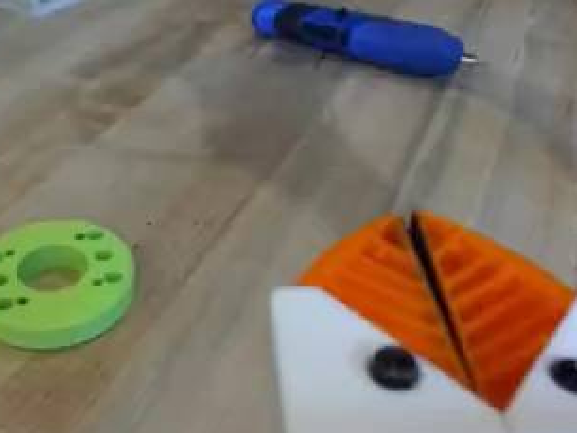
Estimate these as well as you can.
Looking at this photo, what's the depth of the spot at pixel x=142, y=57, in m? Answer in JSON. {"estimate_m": 0.645}
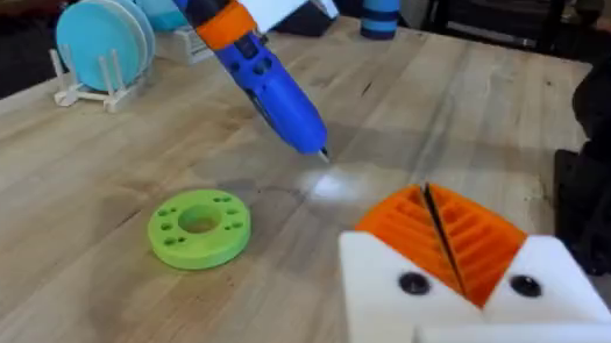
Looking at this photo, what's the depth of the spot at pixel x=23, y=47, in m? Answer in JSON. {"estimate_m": 2.998}
